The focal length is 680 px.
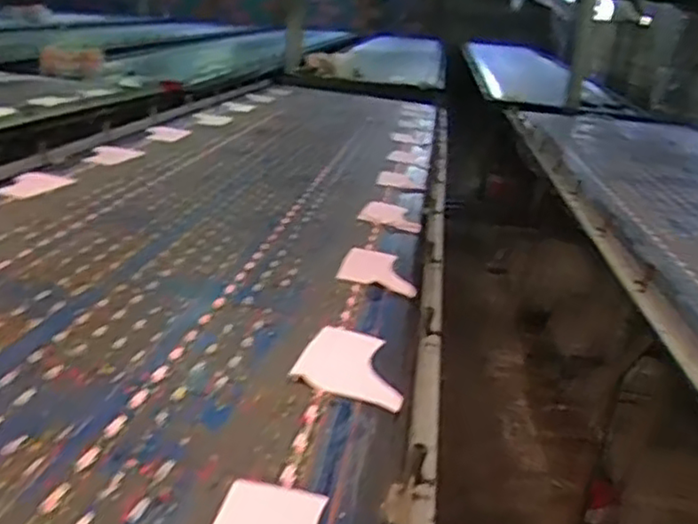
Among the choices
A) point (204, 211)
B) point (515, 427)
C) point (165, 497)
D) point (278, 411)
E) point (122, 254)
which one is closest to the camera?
point (165, 497)

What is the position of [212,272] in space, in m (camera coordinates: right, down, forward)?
(-0.313, 0.023, 1.562)

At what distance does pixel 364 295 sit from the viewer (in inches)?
59.40

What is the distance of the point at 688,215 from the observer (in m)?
2.657

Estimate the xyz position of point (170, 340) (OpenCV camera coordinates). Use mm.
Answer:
(-319, 141, 1220)

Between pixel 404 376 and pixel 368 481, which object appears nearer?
pixel 368 481

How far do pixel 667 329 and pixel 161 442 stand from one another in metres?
1.028

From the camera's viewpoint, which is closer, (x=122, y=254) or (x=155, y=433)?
(x=155, y=433)

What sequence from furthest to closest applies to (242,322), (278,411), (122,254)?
1. (122,254)
2. (242,322)
3. (278,411)

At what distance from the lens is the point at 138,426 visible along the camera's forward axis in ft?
3.129

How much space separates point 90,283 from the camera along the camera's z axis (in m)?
1.422

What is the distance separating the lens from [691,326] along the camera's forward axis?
141.4 cm

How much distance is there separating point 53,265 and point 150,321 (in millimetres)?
404

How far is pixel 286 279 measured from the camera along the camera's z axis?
61.28 inches

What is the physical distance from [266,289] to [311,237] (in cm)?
50.6

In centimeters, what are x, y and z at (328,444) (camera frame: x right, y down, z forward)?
(-3.0, 26.0, 97.1)

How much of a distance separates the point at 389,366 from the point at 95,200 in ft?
3.641

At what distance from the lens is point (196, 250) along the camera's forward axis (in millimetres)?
1693

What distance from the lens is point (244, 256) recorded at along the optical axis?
168.7 centimetres

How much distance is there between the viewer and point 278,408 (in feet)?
3.407

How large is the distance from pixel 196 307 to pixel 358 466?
22.70 inches

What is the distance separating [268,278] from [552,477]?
62.50 inches

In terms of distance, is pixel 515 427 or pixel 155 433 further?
pixel 515 427
